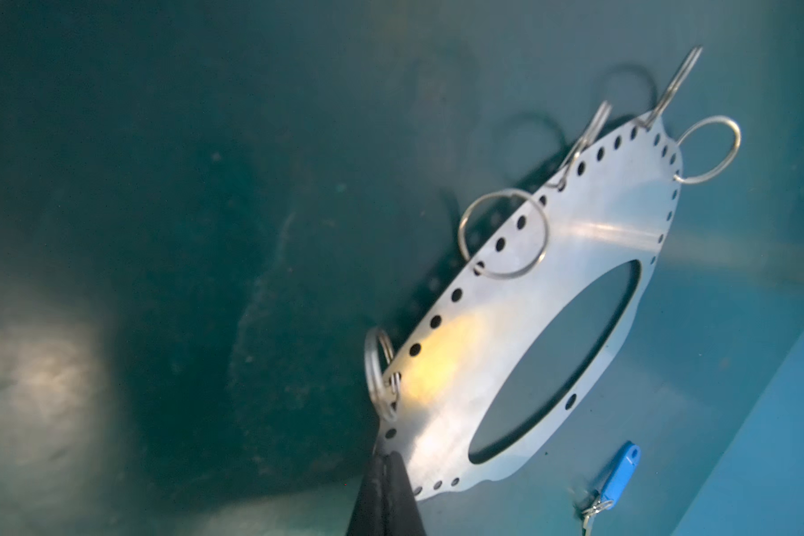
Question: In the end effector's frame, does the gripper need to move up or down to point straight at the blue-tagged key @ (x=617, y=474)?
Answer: down

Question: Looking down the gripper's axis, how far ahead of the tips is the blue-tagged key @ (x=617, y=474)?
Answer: 7.4 centimeters

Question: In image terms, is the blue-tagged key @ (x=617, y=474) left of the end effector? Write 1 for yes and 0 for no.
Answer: 0

